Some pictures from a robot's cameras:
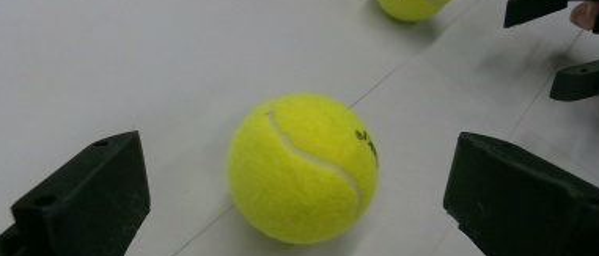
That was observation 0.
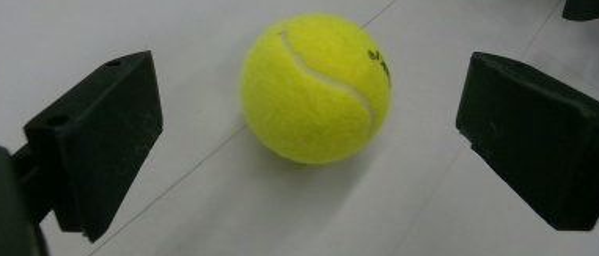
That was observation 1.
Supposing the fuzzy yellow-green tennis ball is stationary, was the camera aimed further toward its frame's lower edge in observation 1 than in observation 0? yes
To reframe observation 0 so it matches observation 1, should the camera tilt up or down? down
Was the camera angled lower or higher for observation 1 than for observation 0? lower
